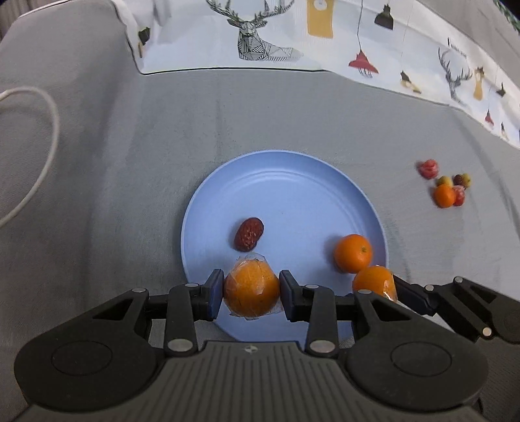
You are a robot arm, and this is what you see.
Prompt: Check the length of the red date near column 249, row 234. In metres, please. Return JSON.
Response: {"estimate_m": 0.035}

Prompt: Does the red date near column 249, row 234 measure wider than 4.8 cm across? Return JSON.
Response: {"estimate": false}

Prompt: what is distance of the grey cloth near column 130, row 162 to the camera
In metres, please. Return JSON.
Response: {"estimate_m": 0.250}

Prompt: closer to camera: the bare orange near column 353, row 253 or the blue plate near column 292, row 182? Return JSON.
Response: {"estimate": "bare orange"}

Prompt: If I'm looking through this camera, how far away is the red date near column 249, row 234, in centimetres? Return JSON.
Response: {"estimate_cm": 21.3}

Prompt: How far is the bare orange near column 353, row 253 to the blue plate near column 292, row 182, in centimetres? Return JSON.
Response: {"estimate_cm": 9.7}

